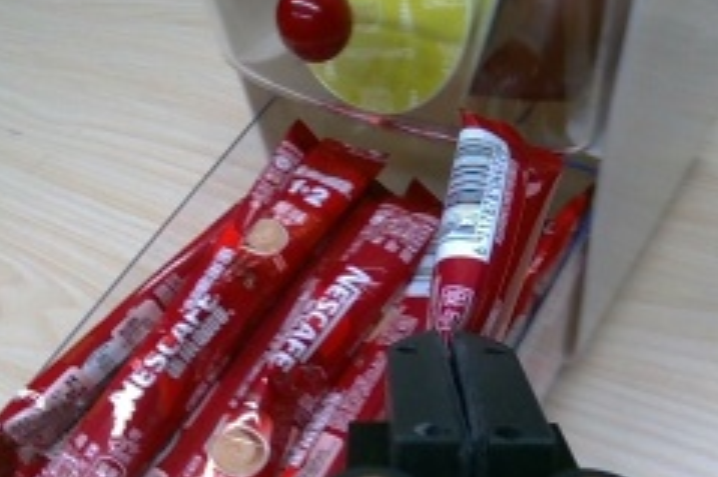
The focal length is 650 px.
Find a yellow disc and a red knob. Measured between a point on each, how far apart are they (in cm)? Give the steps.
Yellow disc: at (407, 34), depth: about 15.9 cm
Red knob: at (316, 16), depth: about 14.1 cm
Offset across the image: about 2.1 cm
Depth offset = 15.9 - 14.1 = 1.8 cm
Total distance = sqrt(offset across the image^2 + depth offset^2) = sqrt(2.1^2 + 1.8^2) = 2.8 cm
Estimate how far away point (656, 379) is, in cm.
23.4
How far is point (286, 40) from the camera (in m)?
0.14
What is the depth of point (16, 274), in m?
0.32
